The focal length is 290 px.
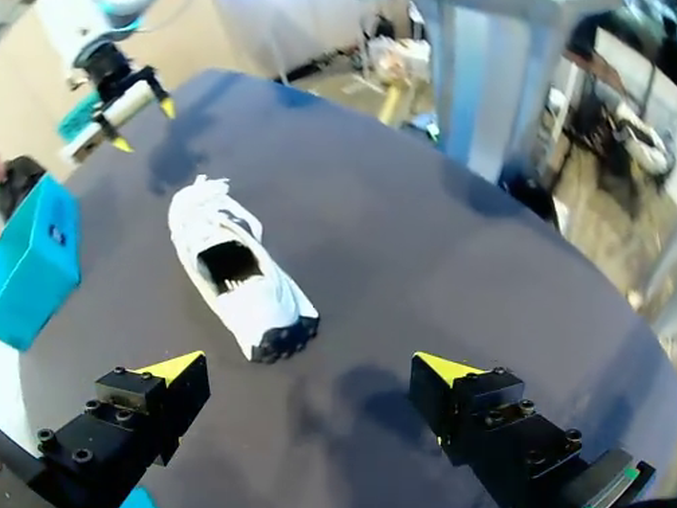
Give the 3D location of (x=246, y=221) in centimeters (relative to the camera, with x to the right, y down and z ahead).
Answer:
(-12.1, -4.4, 36.0)

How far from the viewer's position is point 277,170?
447 mm

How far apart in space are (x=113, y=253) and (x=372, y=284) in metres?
0.469

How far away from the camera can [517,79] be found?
45.8 centimetres

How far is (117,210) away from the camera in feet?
1.563

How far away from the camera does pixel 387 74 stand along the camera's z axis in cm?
187.0

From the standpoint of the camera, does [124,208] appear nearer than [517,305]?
No

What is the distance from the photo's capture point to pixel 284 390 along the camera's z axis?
0.272 metres

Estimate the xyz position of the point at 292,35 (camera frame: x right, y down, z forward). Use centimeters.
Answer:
(-35.0, -188.8, 190.1)

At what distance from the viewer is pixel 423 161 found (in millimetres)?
412

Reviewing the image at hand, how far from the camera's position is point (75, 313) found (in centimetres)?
35.2

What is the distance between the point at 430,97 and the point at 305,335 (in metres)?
2.114

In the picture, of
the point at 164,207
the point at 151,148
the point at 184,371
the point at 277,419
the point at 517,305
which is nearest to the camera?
the point at 184,371

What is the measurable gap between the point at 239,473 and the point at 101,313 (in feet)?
1.137

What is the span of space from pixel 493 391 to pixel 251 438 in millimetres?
272

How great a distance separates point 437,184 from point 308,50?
2.489 meters

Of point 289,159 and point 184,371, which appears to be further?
point 289,159

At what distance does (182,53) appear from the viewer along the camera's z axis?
1.456 meters

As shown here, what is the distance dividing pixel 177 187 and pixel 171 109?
0.157m

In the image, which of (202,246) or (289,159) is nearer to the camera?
(202,246)

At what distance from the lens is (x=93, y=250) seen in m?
0.427

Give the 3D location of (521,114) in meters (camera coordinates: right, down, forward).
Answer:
(0.463, -0.335, 0.532)

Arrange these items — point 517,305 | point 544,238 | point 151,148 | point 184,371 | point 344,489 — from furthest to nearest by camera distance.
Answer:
point 151,148, point 544,238, point 517,305, point 344,489, point 184,371
